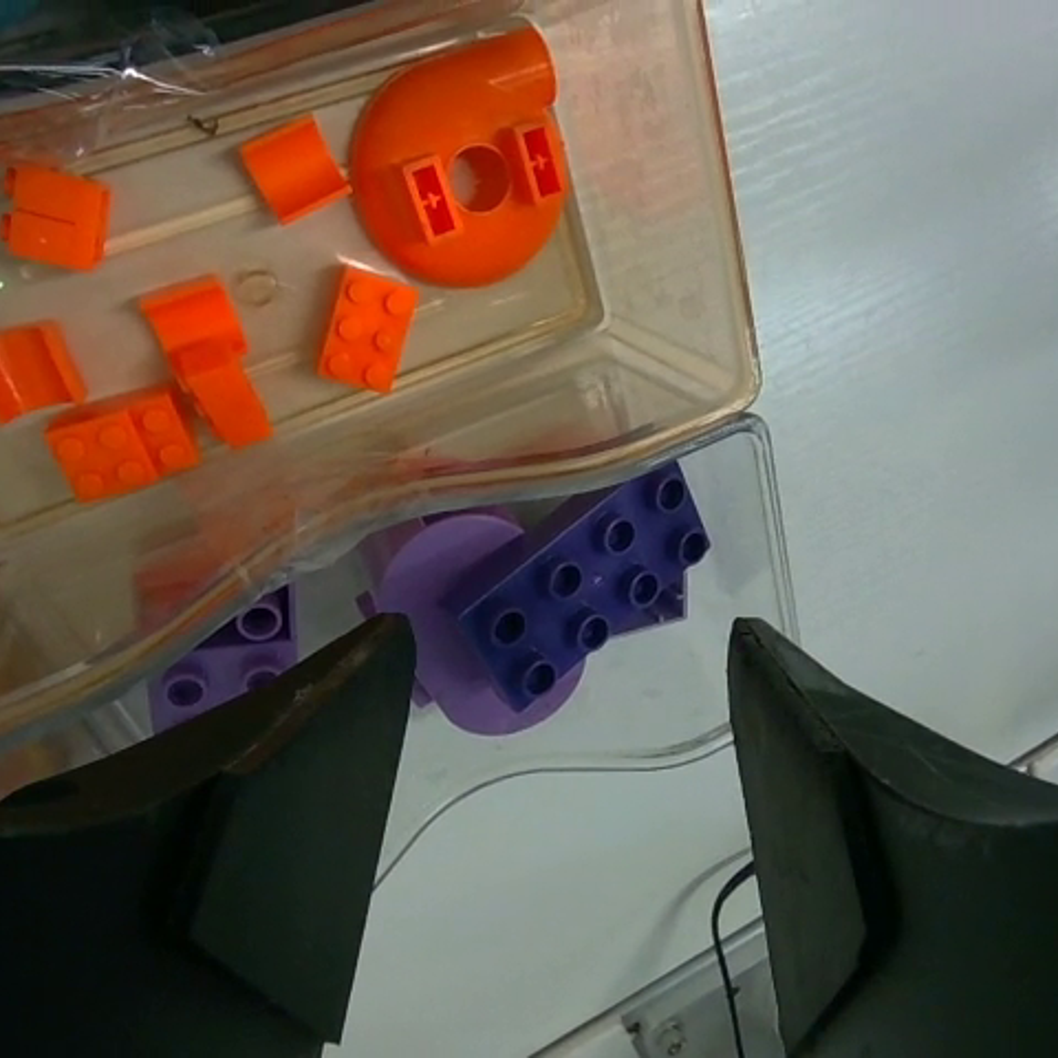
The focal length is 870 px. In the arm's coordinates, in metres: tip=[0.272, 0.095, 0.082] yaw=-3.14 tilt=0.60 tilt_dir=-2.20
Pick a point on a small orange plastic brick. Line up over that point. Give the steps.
Small orange plastic brick: at (25, 373)
Going straight down, the gripper lands at: (501, 547)
Error right in the picture ≈ -0.085 m
Error up in the picture ≈ 0.039 m
Picture right, in the arm's axes = (cos(yaw), sin(yaw)) = (cos(-3.14), sin(-3.14)) = (-1.000, -0.002)
Picture up, in the arm's axes = (-sin(yaw), cos(yaw)) = (0.002, -1.000)
Move = error right × picture right + error up × picture up = -0.085 × (-1.000, -0.002) + 0.039 × (0.002, -1.000) = (0.085, -0.039) m
Goal = tip + move = (0.272, 0.095) + (0.085, -0.039) = (0.357, 0.056) m
Distance to move = √(0.085² + (-0.039)²) = 0.094 m
Lined up before the move (within 0.02 m)? 0.094 ≥ 0.02, so no
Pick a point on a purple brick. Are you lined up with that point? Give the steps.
Purple brick: at (598, 574)
Going straight down, the gripper lands at: (501, 547)
Error right in the picture ≈ 0.022 m
Error up in the picture ≈ -0.010 m
Picture right, in the arm's axes = (cos(yaw), sin(yaw)) = (cos(-3.14), sin(-3.14)) = (-1.000, -0.002)
Picture up, in the arm's axes = (-sin(yaw), cos(yaw)) = (0.002, -1.000)
Move = error right × picture right + error up × picture up = 0.022 × (-1.000, -0.002) + (-0.010) × (0.002, -1.000) = (-0.022, 0.010) m
Goal = tip + move = (0.272, 0.095) + (-0.022, 0.010) = (0.250, 0.105) m
Distance to move = √((-0.022)² + 0.010²) = 0.024 m
Lined up (within 0.02 m)? 0.024 ≥ 0.02, so no
